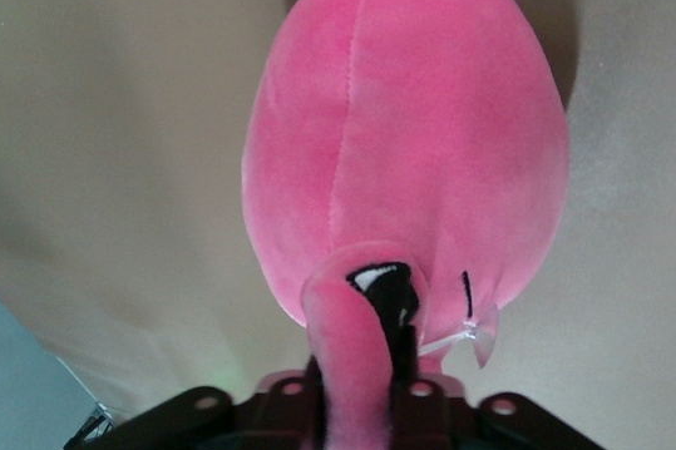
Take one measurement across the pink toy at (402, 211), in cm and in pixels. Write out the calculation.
Physical size ≈ 12.1 cm
Edge pixels: (258, 254), (567, 163)
Apparent size = √((567 - 258)² + (254 - 163)²) = 322 px
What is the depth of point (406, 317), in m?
0.140
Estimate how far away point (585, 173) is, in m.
0.258
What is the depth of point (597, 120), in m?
0.236
